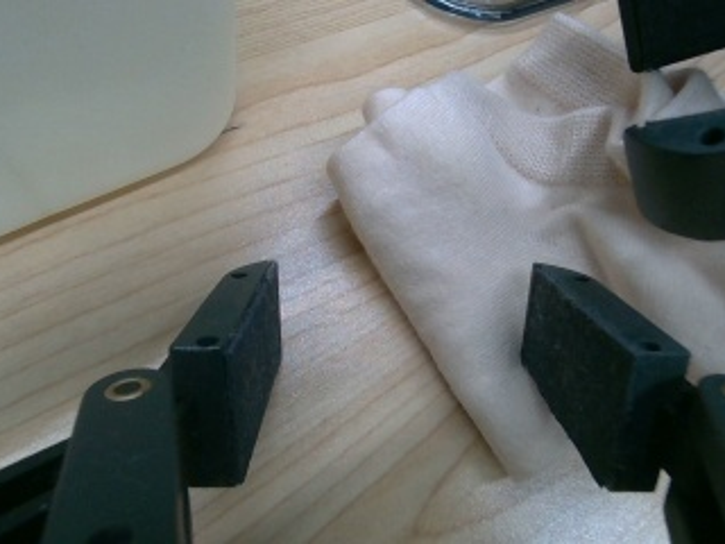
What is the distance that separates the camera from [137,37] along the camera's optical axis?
8.5 centimetres

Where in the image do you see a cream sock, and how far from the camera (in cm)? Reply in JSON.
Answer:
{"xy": [510, 227], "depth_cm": 10.1}

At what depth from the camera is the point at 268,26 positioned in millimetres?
154

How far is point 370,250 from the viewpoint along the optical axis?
10.4cm

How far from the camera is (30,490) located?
6.1 centimetres

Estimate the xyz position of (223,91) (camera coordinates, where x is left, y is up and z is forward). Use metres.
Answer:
(0.032, 0.042, 0.113)

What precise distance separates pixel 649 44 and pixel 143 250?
0.385ft

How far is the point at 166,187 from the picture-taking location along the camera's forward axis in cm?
12.2

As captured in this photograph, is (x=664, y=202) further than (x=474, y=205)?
No

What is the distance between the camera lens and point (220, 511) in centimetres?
9.2

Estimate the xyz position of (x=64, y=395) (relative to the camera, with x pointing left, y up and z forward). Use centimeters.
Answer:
(5.9, -2.5, 9.6)

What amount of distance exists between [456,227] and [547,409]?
0.039 m

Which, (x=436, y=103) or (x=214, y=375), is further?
(x=436, y=103)

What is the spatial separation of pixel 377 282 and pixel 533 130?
49 mm

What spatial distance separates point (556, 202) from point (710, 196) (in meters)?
0.034

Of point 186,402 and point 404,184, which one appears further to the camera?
point 404,184

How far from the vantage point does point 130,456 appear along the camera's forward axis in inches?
2.06

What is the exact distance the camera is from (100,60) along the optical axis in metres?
0.084
